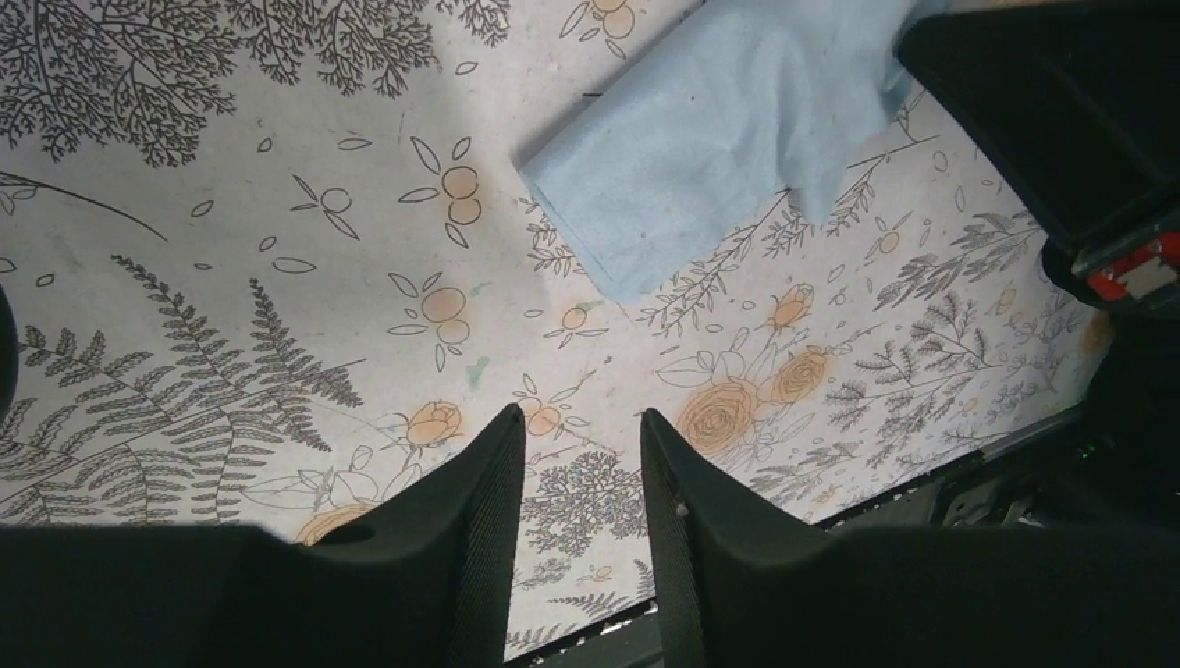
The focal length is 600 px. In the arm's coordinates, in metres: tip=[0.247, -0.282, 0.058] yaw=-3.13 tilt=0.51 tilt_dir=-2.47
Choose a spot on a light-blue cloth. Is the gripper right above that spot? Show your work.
Light-blue cloth: at (739, 117)
Where the gripper would land: (519, 319)
Error right in the image ≈ 0.072 m
Error up in the image ≈ 0.057 m
Image right, in the arm's axes = (cos(yaw), sin(yaw)) = (cos(-3.13), sin(-3.13)) = (-1.000, -0.012)
Image up, in the arm's axes = (-sin(yaw), cos(yaw)) = (0.012, -1.000)
Move = error right * image right + error up * image up = 0.072 * (-1.000, -0.012) + 0.057 * (0.012, -1.000) = (-0.071, -0.058) m
Target = tip + move = (0.247, -0.282) + (-0.071, -0.058) = (0.176, -0.340) m
Length of the move = sqrt((-0.071)^2 + (-0.058)^2) = 0.092 m
Lined up (within 0.02 m)? 0.092 >= 0.02, so no
